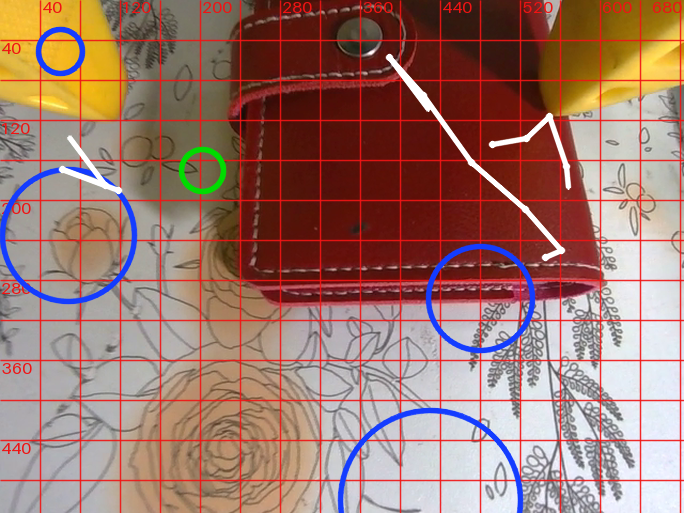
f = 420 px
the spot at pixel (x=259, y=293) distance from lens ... 0.097 metres.
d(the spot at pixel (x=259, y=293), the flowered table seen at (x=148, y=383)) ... 0.031 metres.
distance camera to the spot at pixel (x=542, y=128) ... 0.088 metres.
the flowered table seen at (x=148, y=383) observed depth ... 0.090 metres.
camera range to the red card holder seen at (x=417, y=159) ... 0.085 metres.
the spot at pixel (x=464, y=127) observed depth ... 0.087 metres.
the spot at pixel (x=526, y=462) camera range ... 0.088 metres.
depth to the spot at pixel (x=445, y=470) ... 0.087 metres.
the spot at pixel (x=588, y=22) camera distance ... 0.077 metres.
